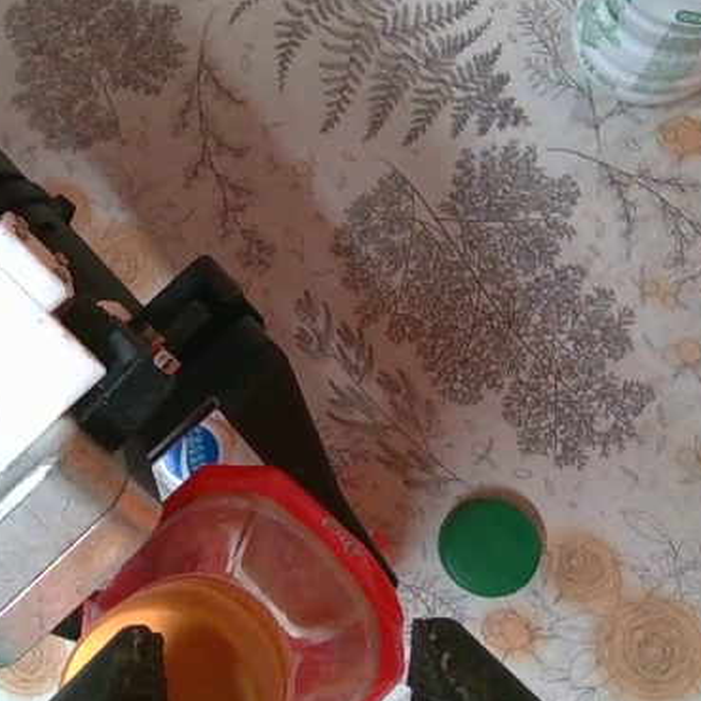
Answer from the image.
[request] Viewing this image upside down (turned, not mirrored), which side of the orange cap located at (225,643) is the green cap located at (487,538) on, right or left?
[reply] left
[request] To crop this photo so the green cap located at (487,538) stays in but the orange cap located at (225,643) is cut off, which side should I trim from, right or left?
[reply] left
